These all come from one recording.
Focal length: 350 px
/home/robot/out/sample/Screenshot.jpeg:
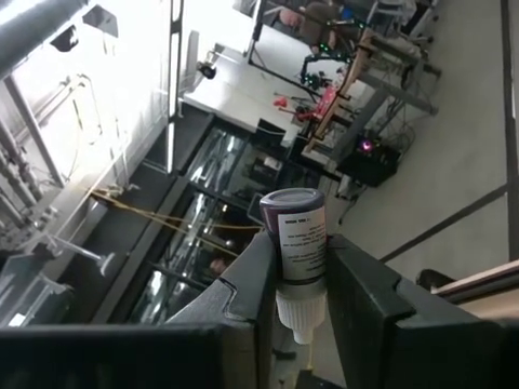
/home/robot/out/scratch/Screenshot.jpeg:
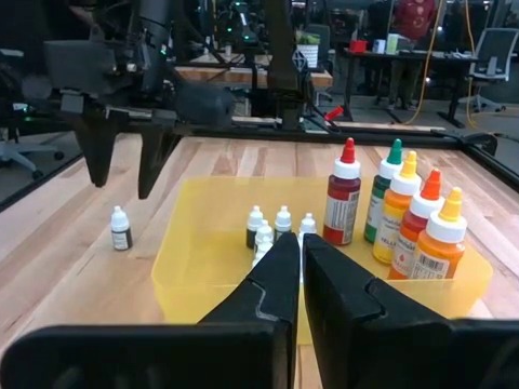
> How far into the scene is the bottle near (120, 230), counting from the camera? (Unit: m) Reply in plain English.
Looks like 0.37 m.
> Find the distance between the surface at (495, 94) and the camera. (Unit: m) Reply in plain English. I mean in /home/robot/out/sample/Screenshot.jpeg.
Somewhere near 2.30 m.
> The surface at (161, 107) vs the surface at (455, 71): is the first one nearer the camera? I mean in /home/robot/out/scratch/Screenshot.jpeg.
Yes.
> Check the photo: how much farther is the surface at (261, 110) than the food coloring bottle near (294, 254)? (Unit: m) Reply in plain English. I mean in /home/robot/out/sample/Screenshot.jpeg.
I'd say 4.55 m.
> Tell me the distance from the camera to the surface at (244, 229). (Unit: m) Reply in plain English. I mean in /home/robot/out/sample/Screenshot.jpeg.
Around 4.73 m.
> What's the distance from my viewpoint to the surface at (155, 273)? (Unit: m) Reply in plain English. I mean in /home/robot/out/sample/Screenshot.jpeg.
About 4.28 m.
